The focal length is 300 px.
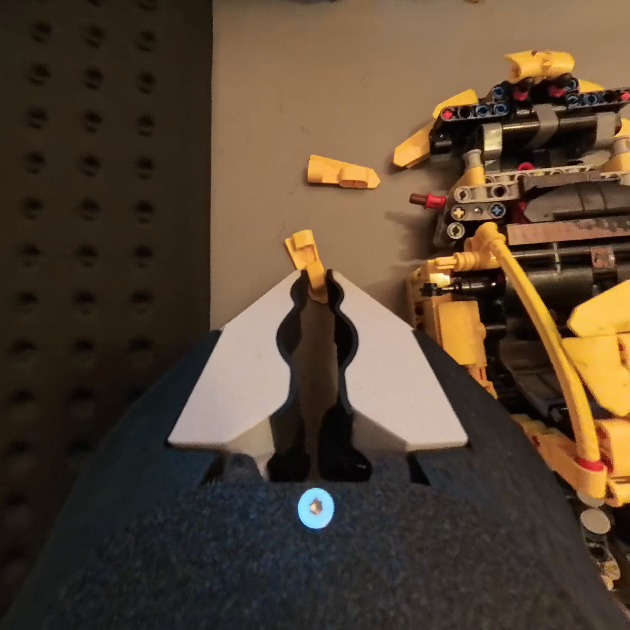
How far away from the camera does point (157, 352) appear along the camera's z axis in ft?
0.454

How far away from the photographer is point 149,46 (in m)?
0.143

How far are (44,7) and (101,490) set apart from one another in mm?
216

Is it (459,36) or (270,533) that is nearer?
(270,533)

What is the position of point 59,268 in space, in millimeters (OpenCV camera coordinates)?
(-116, -21, 136)

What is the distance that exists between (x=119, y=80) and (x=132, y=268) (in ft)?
0.301

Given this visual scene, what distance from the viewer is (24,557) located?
5.15 inches

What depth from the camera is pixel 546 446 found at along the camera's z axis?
96 mm

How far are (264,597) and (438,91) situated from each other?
207 millimetres

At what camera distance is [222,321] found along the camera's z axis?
0.514 feet

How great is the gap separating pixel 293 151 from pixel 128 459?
0.507 feet

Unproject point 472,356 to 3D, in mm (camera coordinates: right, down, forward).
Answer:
(59, 16, 110)

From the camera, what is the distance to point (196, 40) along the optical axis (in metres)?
0.152

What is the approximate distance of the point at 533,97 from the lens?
13.2 cm

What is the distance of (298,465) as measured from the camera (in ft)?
0.493

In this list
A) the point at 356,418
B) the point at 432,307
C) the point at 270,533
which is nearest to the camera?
the point at 270,533

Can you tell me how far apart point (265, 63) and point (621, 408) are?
216 millimetres

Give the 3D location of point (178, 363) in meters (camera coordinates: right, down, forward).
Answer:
(-0.038, 0.014, 0.085)

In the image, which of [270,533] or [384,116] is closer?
[270,533]

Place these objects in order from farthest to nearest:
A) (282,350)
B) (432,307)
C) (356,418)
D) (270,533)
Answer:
(432,307) > (282,350) > (356,418) > (270,533)

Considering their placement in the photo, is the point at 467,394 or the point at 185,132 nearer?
the point at 467,394

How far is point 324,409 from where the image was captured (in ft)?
0.500

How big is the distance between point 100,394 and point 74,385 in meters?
0.012
